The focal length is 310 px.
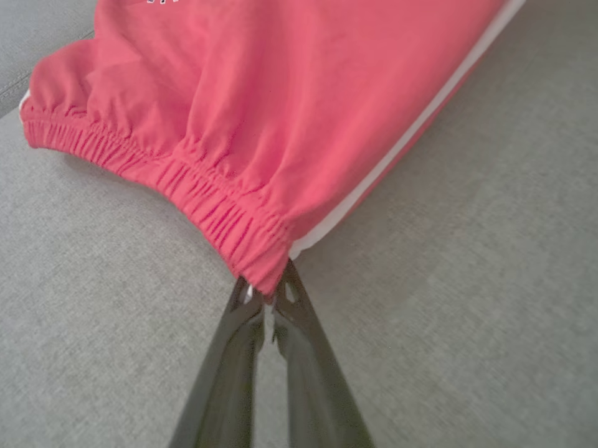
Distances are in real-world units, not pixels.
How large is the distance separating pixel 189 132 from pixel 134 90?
45mm

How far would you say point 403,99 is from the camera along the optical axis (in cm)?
13.8

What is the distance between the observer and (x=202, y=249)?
5.42 inches

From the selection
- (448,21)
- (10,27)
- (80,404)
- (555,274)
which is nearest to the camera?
(80,404)

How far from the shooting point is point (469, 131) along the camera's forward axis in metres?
0.161

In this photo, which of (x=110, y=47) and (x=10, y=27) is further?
(x=10, y=27)

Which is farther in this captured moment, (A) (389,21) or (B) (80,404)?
(A) (389,21)

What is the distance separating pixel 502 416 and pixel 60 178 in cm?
24.4

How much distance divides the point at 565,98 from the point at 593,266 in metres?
0.094

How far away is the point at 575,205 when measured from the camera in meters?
0.143

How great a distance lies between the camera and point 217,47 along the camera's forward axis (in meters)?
0.154

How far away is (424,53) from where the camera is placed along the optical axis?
0.144m

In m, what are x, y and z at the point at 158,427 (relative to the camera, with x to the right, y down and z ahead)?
(-0.052, 0.077, 0.105)

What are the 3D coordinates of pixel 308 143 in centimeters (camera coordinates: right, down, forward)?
(0.4, -3.3, 12.9)

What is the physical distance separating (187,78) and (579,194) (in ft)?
0.658

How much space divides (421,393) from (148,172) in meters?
0.145

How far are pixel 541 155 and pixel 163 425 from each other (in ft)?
0.668

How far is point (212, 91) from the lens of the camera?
0.476 feet

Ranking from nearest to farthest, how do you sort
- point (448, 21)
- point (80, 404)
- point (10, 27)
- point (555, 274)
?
point (80, 404)
point (555, 274)
point (448, 21)
point (10, 27)

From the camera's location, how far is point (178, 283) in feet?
0.428

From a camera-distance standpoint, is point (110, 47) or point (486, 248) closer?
point (486, 248)

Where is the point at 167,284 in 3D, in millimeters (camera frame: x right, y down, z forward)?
(-59, 27, 131)

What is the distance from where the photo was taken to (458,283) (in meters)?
0.128
